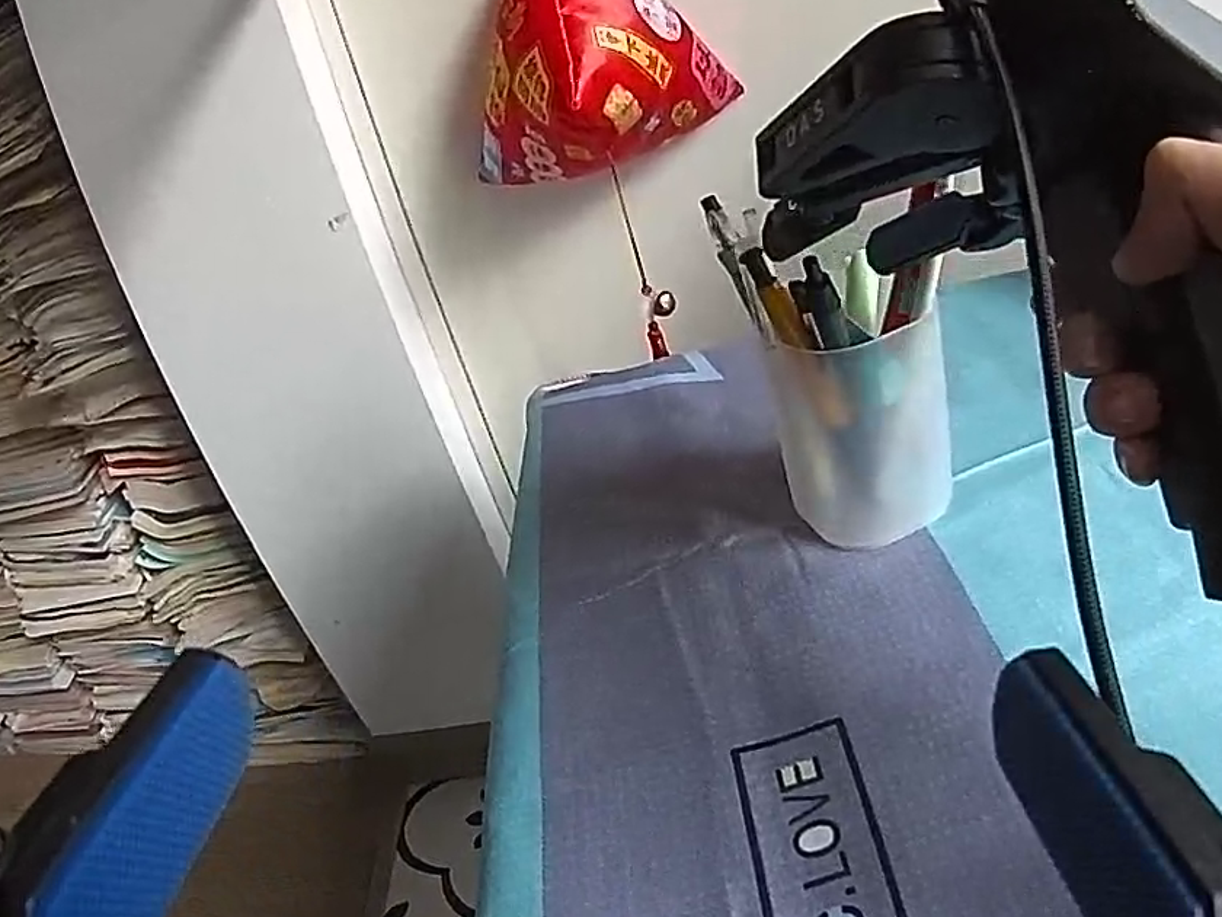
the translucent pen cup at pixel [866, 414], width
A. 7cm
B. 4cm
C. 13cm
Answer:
A. 7cm
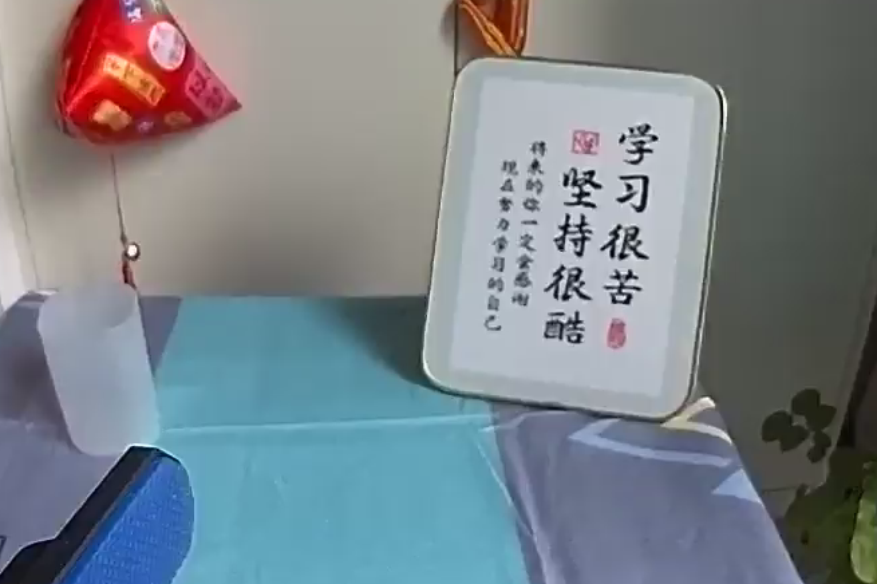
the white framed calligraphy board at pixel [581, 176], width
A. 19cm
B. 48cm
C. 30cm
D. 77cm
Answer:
A. 19cm
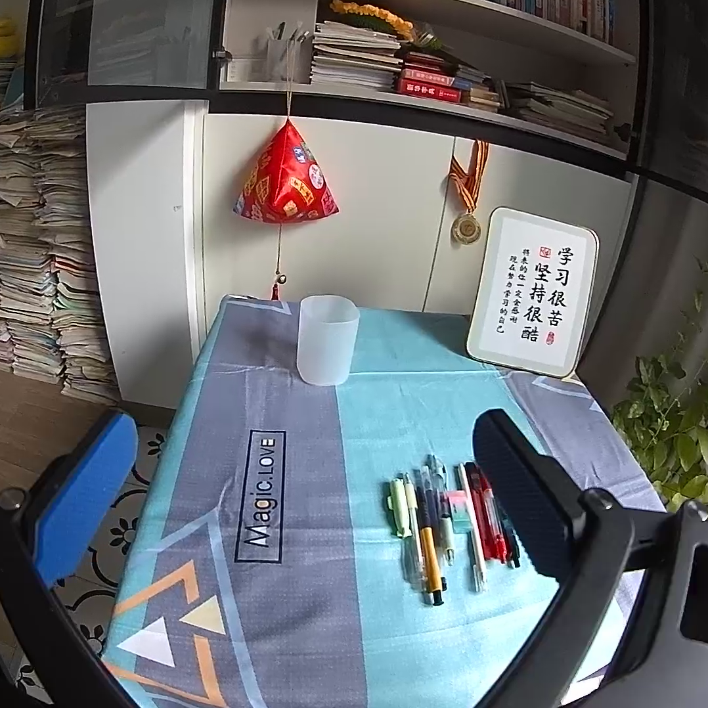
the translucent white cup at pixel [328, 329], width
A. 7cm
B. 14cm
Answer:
A. 7cm
